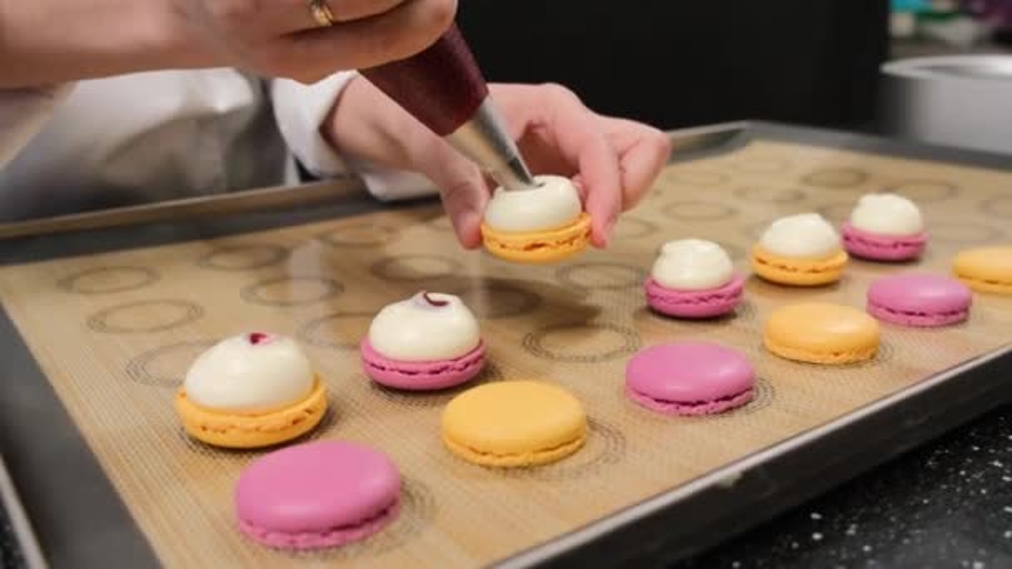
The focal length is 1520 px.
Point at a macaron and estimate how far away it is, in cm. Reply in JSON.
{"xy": [317, 496], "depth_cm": 41.8}
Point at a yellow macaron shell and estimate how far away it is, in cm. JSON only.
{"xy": [252, 423], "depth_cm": 46.1}
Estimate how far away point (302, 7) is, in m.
0.440
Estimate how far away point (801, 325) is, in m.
0.520
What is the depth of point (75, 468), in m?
0.449
